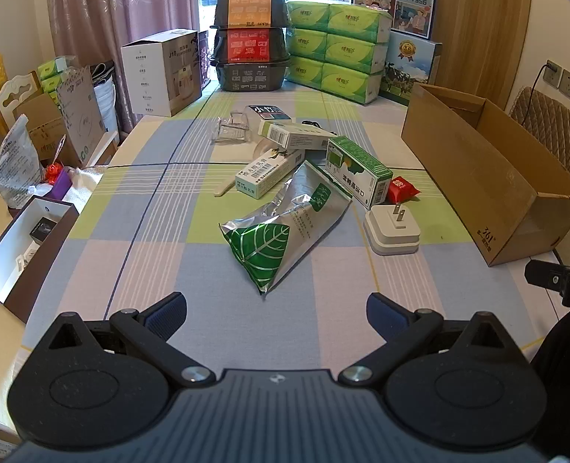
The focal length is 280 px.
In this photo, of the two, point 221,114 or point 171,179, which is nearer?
point 171,179

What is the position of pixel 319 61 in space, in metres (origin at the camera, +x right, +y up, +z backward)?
(0.093, 0.439, -0.617)

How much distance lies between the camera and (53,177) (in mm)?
747

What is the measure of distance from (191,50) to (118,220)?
44.0 cm

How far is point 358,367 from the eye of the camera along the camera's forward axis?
0.062 meters

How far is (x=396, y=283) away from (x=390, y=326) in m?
0.200

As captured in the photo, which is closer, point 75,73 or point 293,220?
point 293,220

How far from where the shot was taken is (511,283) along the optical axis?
28.2 cm

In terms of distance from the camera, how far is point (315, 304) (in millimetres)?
270

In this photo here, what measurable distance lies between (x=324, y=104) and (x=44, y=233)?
2.836ft

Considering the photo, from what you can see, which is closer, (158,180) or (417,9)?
(158,180)

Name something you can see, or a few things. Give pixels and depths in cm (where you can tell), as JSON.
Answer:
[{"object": "red packet", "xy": [403, 188], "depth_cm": 37.3}, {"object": "white carton", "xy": [160, 77], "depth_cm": 47.5}, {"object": "clear glass", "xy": [231, 129]}, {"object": "open box", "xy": [27, 243]}, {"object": "green box", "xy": [358, 172], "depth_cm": 36.2}, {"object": "checked tablecloth", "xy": [134, 222], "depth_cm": 33.5}]

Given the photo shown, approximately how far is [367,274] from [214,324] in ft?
0.565

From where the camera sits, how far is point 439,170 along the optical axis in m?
0.405

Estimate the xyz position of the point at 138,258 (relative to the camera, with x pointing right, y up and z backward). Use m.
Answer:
(-0.173, -0.032, -0.295)

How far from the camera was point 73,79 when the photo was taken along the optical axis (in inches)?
31.57

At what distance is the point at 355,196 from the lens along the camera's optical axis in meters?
0.388

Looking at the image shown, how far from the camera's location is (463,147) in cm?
33.3
